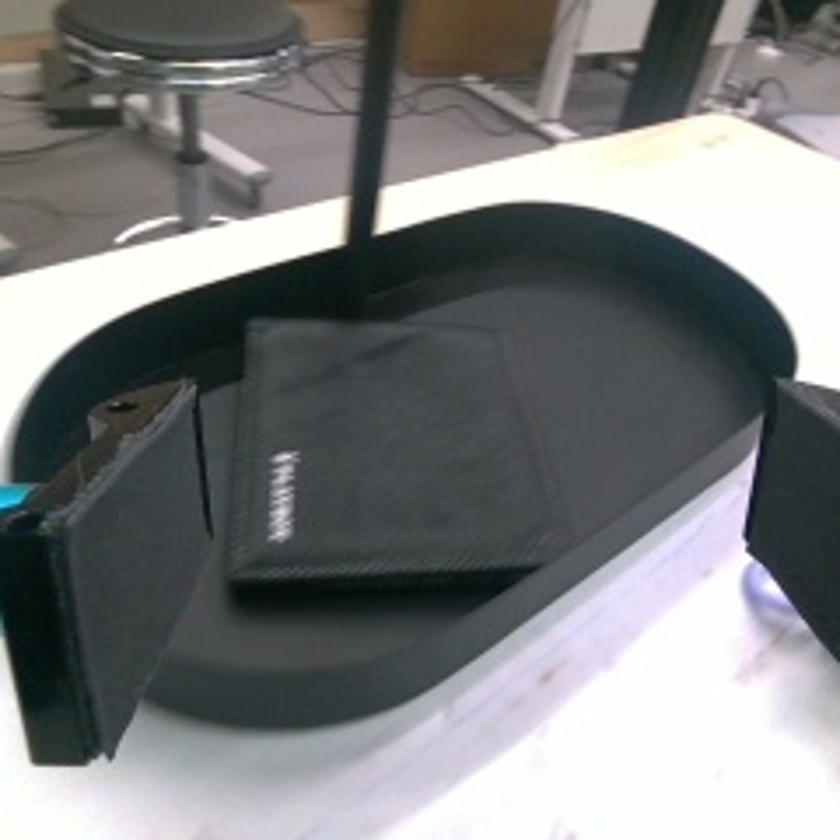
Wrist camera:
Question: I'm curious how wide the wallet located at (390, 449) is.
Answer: 9.6 centimeters.

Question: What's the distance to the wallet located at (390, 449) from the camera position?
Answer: 24.3 centimeters.

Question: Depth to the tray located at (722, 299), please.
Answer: 33.0 centimeters.

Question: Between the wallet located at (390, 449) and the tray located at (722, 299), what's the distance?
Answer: 17.8 centimeters.

